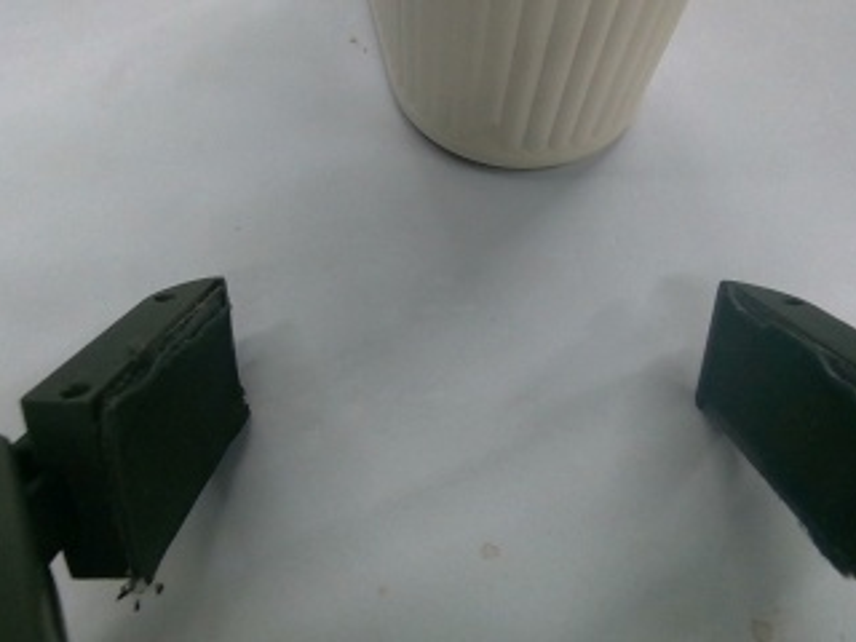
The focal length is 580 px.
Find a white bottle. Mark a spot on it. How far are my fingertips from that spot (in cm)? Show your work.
Where the fingertips would meet: pixel (485, 331), depth ≈ 11.2 cm
White bottle: pixel (517, 73), depth ≈ 10.1 cm
Forward = object depth − fingertip depth = 10.1 − 11.2 = -1.1 cm
Right of the fingertips ≈ 0.5 cm
Down from the fingertips ≈ -4.5 cm
Straight-line distance = √(forward² + right² + down²) = √((-1.1)² + 0.5² + (-4.5)²) = 4.7 cm
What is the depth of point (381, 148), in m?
0.125
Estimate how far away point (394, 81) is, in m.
0.124
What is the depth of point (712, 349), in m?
0.084
